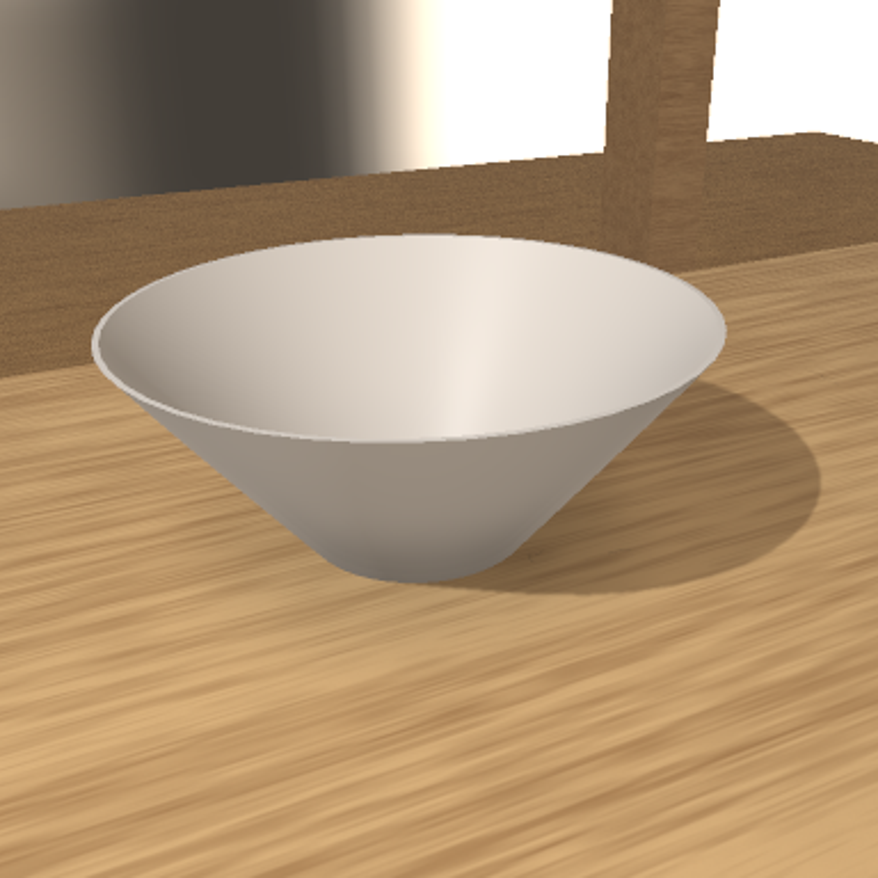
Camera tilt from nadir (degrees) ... 65
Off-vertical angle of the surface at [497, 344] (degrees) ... 37
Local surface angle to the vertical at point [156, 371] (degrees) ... 37
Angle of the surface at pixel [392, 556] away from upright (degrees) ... 38
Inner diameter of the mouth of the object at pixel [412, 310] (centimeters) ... 19.3
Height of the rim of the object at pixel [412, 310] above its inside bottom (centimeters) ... 7.0
